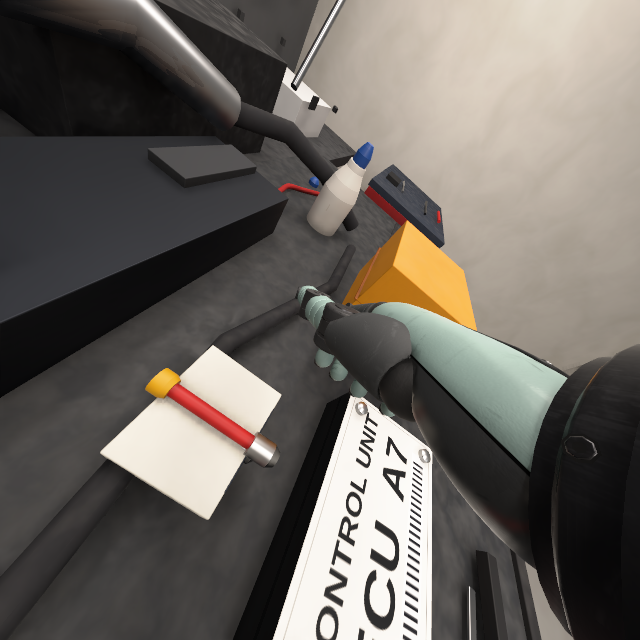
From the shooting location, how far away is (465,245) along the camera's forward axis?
2524 millimetres

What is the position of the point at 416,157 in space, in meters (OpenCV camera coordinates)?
(0.954, -1.607, 2.232)

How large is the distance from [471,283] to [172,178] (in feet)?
10.307

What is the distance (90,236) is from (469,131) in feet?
9.263

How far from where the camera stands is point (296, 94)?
116.4 centimetres

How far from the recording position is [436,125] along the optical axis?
6.726 ft

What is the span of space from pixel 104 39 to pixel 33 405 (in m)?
0.559

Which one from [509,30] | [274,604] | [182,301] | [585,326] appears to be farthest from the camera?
[585,326]

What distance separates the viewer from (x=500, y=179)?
6.910ft

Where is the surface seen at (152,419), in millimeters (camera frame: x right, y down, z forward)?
(-191, 113, 257)

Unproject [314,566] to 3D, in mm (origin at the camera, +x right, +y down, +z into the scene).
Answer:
(-6, 273, 250)

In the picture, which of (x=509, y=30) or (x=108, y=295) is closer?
(x=108, y=295)

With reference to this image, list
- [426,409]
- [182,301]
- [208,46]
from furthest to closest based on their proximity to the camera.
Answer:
[208,46] → [182,301] → [426,409]

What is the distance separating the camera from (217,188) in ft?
1.546

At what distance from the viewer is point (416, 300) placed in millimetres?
371

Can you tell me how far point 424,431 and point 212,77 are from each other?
749 mm

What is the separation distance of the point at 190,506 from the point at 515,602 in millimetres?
680

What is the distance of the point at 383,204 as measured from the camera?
4.604 feet

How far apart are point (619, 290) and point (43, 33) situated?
12.911 feet

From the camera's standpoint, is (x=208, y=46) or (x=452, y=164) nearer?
(x=208, y=46)

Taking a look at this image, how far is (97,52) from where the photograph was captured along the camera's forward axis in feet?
1.300

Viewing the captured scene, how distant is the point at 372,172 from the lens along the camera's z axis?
2438 mm

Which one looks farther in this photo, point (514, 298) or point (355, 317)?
point (514, 298)
